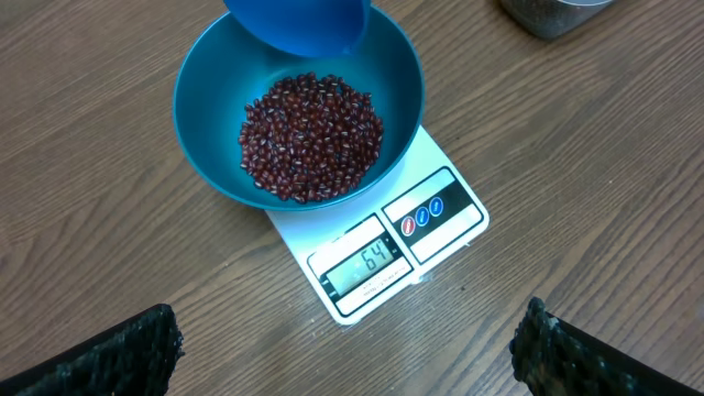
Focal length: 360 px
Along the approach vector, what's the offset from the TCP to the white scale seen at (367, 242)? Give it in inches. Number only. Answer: 6.9
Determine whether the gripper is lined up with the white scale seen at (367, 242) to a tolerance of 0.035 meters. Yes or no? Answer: no
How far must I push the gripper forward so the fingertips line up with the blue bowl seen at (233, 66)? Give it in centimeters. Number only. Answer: 22.7
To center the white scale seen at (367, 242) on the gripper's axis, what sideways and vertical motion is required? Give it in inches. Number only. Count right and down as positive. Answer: [0.5, 3.4]
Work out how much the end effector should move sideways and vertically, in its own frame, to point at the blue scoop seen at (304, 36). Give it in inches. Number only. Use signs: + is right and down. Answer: [-1.4, -2.5]
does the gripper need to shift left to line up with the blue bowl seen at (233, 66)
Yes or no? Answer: yes
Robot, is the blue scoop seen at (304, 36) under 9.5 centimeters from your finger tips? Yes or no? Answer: no
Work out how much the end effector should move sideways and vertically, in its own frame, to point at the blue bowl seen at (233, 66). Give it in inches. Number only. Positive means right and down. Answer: [-3.7, -1.7]
